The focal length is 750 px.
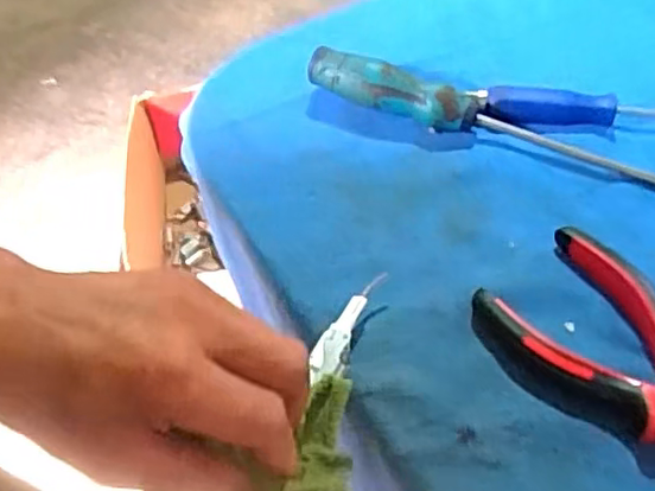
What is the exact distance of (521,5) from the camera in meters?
0.56

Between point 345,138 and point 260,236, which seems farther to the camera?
point 345,138

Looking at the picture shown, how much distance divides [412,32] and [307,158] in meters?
0.14

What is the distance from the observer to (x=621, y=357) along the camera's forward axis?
1.216ft

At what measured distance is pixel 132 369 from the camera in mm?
260

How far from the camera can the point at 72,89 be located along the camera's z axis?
4.846ft

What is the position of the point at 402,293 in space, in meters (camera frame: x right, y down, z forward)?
(0.039, 0.025, 0.399)

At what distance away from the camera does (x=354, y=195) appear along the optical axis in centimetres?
44.2

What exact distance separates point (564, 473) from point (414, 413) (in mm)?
68

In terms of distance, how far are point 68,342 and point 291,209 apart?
191 mm

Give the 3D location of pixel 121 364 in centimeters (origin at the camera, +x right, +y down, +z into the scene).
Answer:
(-7.3, 4.1, 26.2)

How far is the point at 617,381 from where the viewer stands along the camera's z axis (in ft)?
1.12

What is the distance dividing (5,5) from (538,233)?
1695 mm

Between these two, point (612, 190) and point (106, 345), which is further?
point (612, 190)

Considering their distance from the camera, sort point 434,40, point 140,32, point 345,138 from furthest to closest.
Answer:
point 140,32
point 434,40
point 345,138

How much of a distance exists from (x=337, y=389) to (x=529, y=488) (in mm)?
92

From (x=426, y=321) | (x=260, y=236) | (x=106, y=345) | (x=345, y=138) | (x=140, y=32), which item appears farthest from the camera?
(x=140, y=32)

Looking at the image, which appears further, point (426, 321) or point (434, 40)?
point (434, 40)

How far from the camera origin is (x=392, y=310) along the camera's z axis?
0.39 metres

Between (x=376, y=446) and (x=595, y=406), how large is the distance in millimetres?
102

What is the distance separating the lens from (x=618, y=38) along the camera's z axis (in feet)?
1.72

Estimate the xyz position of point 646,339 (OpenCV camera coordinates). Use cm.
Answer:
(15.3, 4.5, 37.2)

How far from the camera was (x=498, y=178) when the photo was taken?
0.44 meters
